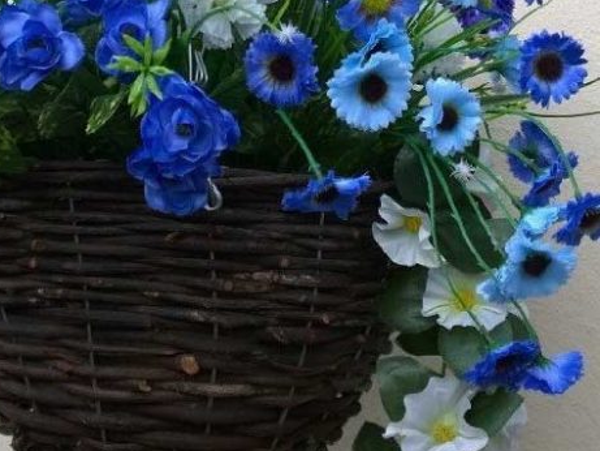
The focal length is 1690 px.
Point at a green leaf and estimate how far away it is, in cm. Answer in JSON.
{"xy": [400, 382], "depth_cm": 124.2}
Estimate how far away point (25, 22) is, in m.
1.110
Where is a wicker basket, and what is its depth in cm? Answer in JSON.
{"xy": [151, 318], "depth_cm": 115.7}
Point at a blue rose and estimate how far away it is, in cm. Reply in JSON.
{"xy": [26, 46], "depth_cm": 110.6}
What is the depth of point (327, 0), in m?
1.211
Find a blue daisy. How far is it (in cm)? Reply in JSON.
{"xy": [328, 196], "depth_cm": 111.8}
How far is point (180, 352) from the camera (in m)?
1.162
